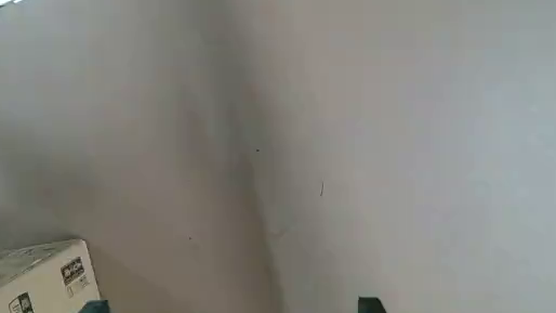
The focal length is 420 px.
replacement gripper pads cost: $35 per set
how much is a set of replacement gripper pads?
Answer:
$35
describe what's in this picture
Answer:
A mostly bare, pale wall with soft shadows and a few small dark marks, a tan box with dark printing at the lower left, and two dark tips at the bottom edge.
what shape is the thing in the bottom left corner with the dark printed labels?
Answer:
boxy, with straight edges
Which side of the fingers is the box near (16, 300) on, and how far over? Roughly is fine. Don't use digits.
Answer:
left twenty-five centimetres
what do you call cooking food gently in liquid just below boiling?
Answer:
simmering
